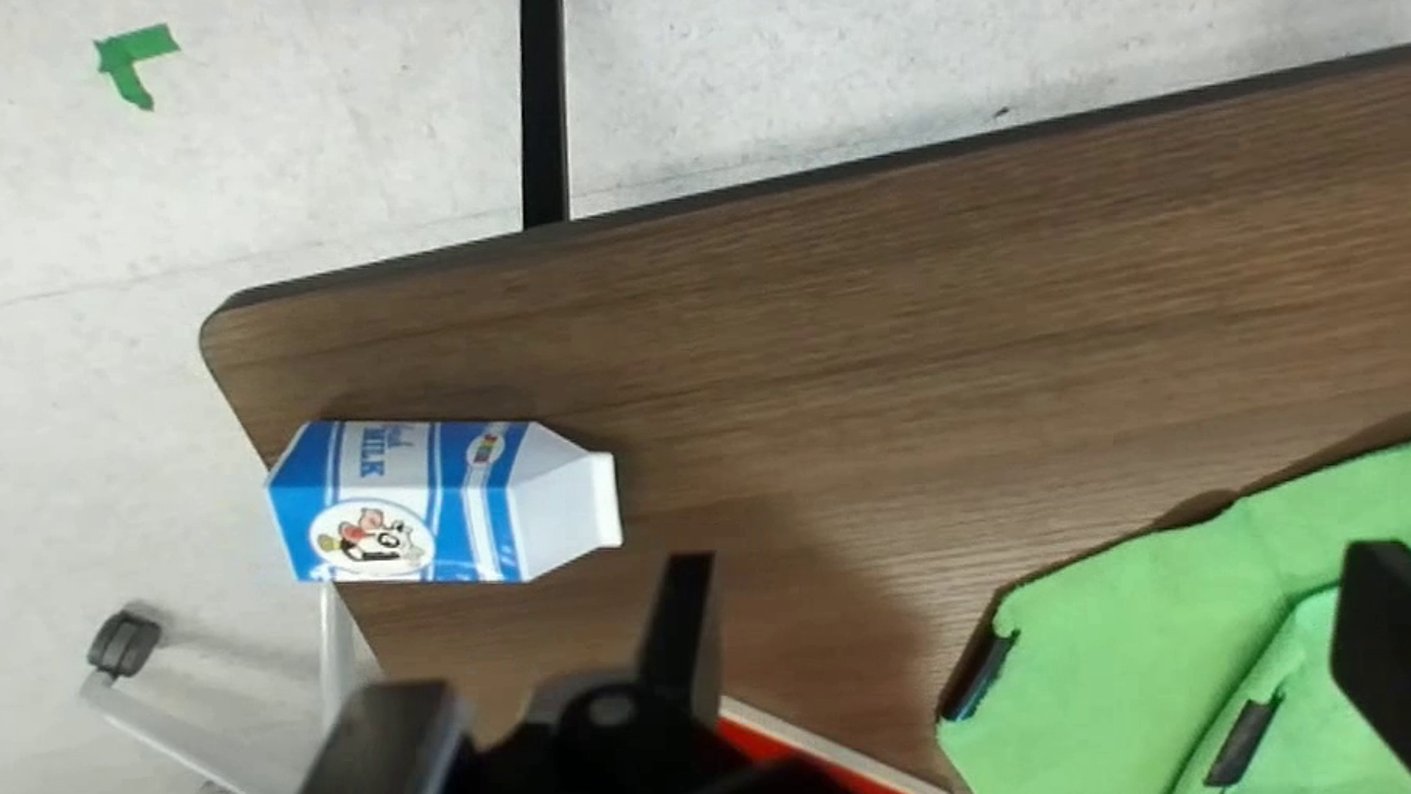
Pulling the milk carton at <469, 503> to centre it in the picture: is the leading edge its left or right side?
right
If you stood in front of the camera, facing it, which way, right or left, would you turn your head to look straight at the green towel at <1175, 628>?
left
